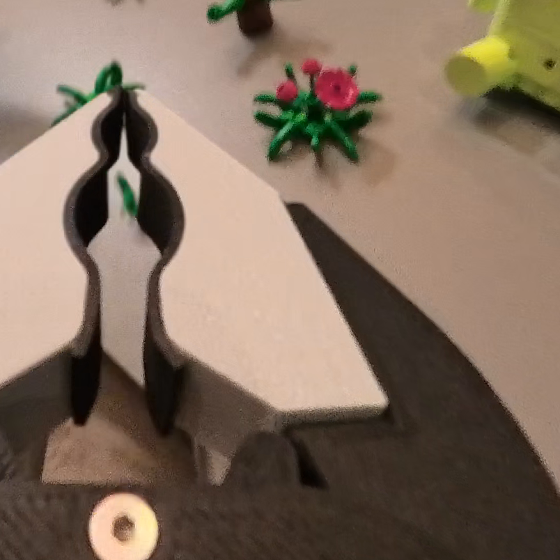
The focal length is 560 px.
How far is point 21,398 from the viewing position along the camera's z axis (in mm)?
66

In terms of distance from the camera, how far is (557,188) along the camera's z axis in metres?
0.20

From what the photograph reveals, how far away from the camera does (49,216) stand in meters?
0.09

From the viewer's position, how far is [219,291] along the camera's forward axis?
81 mm

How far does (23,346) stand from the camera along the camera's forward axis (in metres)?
0.07
